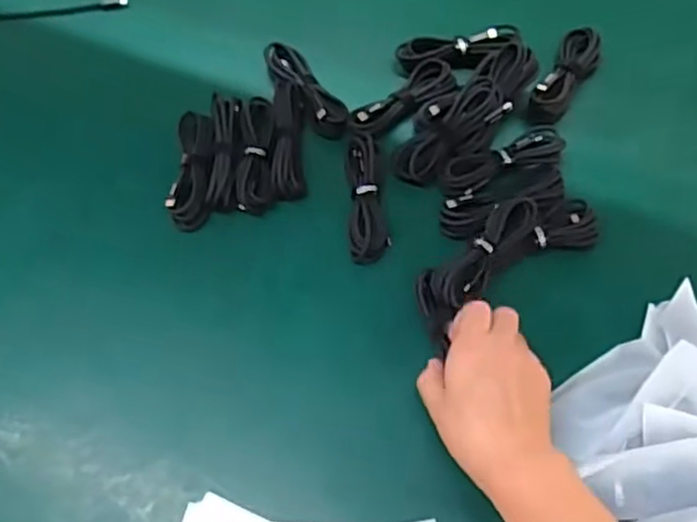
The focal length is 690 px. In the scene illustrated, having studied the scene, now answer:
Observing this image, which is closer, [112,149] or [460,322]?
[460,322]

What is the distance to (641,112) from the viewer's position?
64.5cm

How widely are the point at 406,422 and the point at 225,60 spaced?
425mm

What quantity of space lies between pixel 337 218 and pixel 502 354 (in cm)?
20.2

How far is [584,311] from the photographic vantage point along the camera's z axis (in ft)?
1.855

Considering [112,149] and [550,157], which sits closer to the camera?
[550,157]

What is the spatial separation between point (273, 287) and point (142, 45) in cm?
31.6

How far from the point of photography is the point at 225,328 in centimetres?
57.0

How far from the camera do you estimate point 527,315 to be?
0.565 meters

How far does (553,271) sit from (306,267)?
0.679 ft

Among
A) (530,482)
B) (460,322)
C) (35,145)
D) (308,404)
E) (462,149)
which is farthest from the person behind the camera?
(35,145)

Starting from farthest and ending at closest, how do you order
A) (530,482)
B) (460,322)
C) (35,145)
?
1. (35,145)
2. (460,322)
3. (530,482)

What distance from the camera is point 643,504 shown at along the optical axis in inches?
17.29

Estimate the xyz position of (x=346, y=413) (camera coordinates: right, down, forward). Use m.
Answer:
(-0.001, 0.120, 0.542)

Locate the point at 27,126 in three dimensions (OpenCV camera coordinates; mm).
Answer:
(-313, -132, 663)

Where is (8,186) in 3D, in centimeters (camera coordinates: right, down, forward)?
(-32.6, -7.2, 65.0)

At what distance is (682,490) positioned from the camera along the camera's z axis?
1.432 feet

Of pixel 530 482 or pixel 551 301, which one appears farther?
pixel 551 301

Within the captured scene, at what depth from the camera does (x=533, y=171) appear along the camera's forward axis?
0.589 meters

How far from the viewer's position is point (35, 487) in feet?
1.678

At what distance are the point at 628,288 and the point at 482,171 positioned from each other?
0.153 metres

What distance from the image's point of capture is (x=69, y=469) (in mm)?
517

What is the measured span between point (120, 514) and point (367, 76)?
1.664 ft
